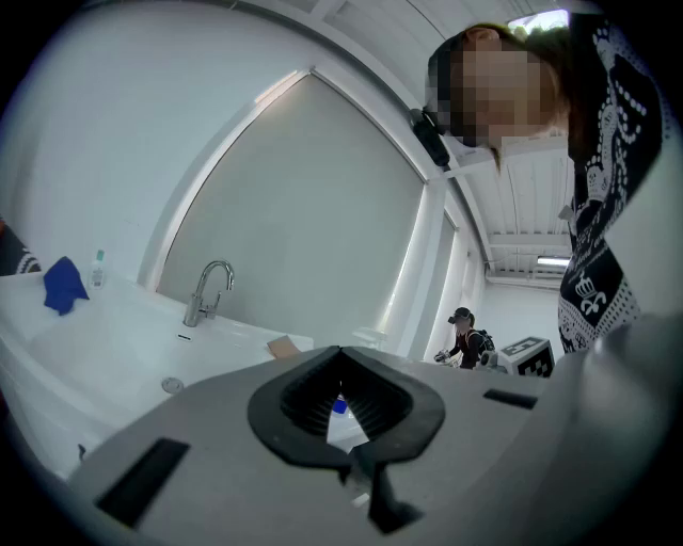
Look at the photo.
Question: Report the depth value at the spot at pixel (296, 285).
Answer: Estimated at 0.892 meters.

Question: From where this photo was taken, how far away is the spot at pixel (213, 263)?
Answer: I'd estimate 0.445 meters.

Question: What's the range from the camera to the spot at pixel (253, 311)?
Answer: Maybe 0.764 meters.

